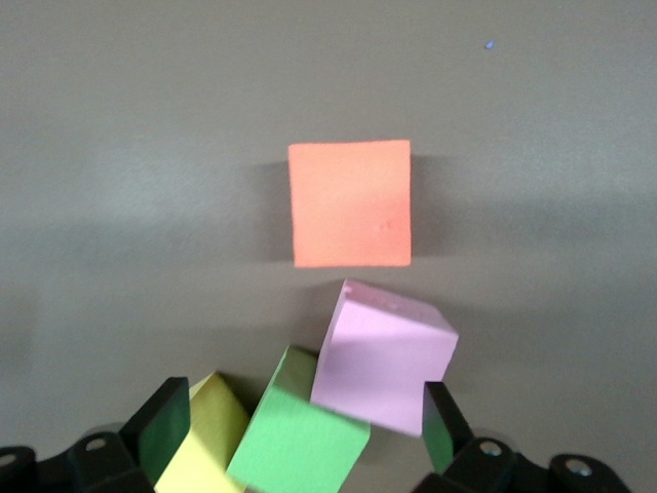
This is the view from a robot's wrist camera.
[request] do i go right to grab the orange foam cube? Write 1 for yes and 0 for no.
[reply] 1
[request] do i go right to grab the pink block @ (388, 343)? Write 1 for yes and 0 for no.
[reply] 1
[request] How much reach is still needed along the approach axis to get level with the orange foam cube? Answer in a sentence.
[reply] The orange foam cube lies ahead of the gripper tips, along the gripper axis, by 4 cm.
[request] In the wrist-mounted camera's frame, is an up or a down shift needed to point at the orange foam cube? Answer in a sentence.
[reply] In the camera picture, the jaws need to travel toward the orange foam cube by going up.
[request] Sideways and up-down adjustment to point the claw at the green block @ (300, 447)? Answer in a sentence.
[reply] Along its own axes, the gripper should go toward the green block @ (300, 447) by 1 cm left and 5 cm down.
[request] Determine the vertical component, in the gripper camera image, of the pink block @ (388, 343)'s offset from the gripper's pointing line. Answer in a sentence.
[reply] In the gripper's frame, the pink block @ (388, 343) sits relative to its pointing line, up or down, at 1 cm up.
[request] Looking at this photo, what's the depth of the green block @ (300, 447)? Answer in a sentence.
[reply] Along the camera's viewing axis, the green block @ (300, 447) is 22 cm out.
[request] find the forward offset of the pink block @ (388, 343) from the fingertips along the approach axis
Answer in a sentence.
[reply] The fingertips would draw level with the pink block @ (388, 343) after a forward move of 4 cm.
